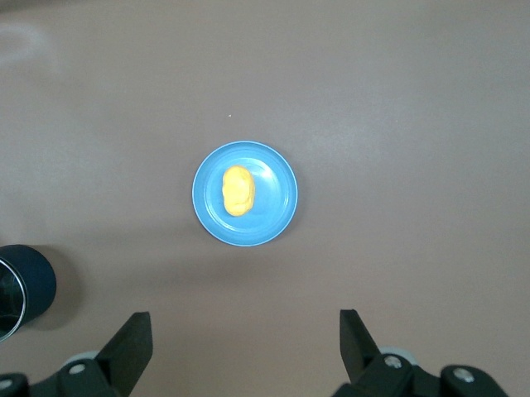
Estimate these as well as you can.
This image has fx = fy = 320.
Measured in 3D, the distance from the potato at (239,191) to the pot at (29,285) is 42 centimeters.
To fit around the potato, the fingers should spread 6 centimeters.
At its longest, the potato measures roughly 9 centimeters.
